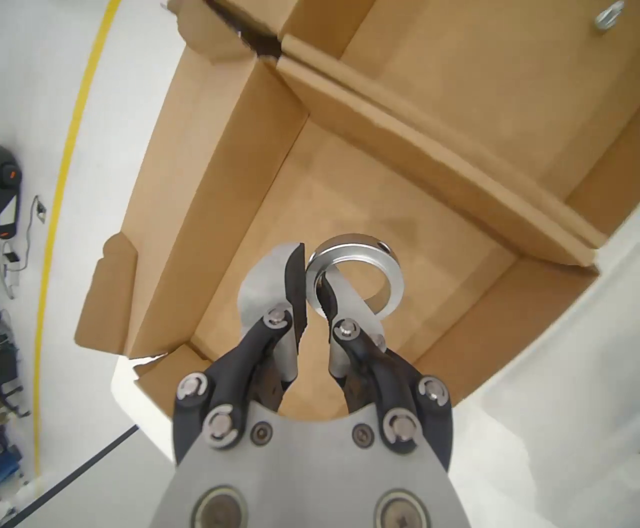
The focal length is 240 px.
Q: Report the depth value at the spot at (185, 319). [inches] A rough figure will do.
A: ~11 inches.
Q: distance from camera to the spot at (414, 344)? [inches] A rough figure will do.
A: ~8 inches.
Q: how far is the spot at (104, 472) from the spot at (183, 343) in real life
[inches] A rough figure will do.
A: ~19 inches.
Q: What distance is the spot at (151, 475) from the camera at? [inches] A rough figure will do.
A: ~19 inches.
